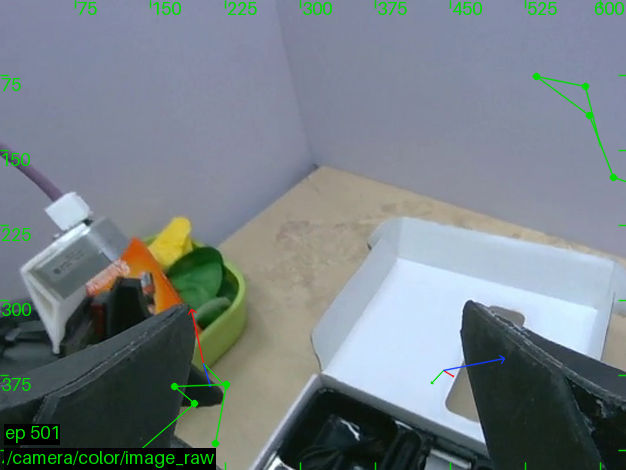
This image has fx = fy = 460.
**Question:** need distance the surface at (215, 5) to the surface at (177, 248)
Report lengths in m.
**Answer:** ~0.397 m

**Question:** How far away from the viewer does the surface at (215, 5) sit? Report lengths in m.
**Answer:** ~0.761 m

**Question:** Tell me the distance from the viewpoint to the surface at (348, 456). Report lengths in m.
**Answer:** ~0.488 m

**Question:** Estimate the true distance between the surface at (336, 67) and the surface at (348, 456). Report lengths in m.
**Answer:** ~0.636 m

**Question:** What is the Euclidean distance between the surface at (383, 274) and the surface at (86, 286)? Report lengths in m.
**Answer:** ~0.427 m

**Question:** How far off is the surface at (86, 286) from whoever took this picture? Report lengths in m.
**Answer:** ~0.266 m

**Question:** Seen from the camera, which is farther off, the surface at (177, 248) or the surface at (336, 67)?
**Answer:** The surface at (336, 67)

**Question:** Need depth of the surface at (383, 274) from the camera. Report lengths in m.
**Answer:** ~0.628 m

